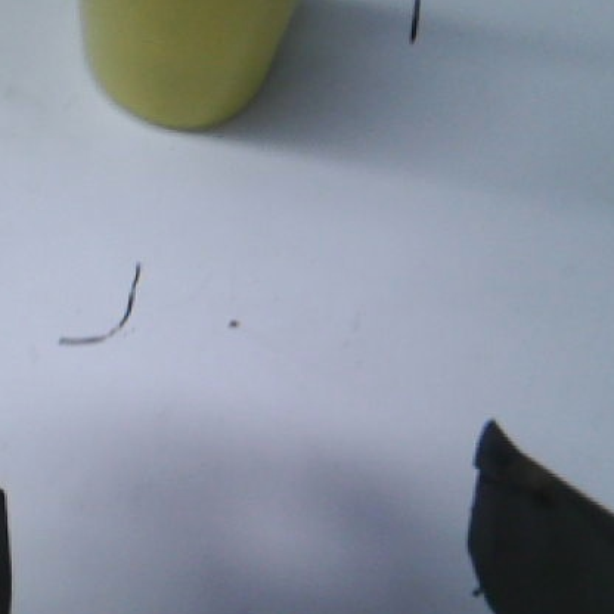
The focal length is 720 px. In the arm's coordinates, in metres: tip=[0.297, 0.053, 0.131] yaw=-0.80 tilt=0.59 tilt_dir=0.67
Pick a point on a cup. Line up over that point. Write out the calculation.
Cup: at (180, 46)
Where the gripper would land: (208, 493)
Error right in the picture ≈ -0.007 m
Error up in the picture ≈ 0.119 m
Picture right, in the arm's axes = (cos(yaw), sin(yaw)) = (cos(-0.80), sin(-0.80)) = (0.697, -0.717)
Picture up, in the arm's axes = (-sin(yaw), cos(yaw)) = (0.717, 0.697)
Move = error right × picture right + error up × picture up = -0.007 × (0.697, -0.717) + 0.119 × (0.717, 0.697) = (0.080, 0.088) m
Target = tip + move = (0.297, 0.053) + (0.080, 0.088) = (0.377, 0.141) m
Length of the move = √(0.080² + 0.088²) = 0.119 m
Lined up already (within 0.02 m)? 0.119 ≥ 0.02, so no
